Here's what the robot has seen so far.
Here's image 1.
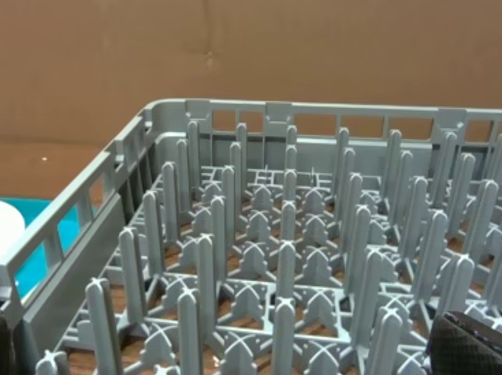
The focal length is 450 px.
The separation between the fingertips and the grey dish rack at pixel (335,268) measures 31 cm.
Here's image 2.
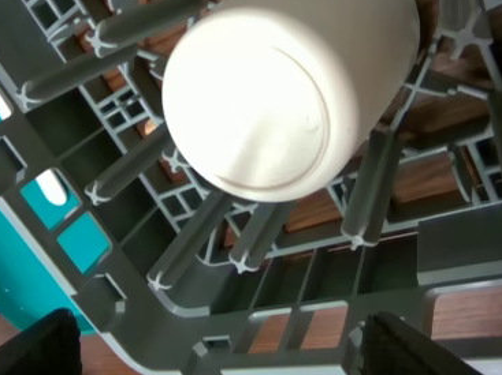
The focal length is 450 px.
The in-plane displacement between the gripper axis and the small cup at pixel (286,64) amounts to 2 cm to the right and 5 cm up.
